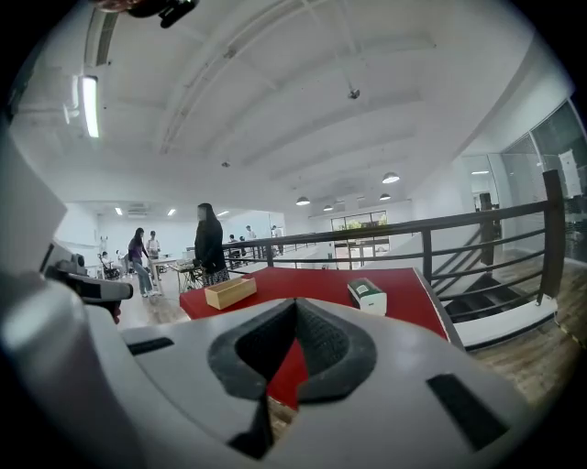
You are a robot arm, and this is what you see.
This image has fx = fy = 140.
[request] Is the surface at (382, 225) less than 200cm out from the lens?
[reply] Yep.
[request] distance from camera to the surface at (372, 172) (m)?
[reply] 4.913m.
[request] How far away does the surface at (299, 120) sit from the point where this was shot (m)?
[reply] 2.916m.
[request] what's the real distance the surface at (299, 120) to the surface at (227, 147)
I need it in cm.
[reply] 212.3cm.
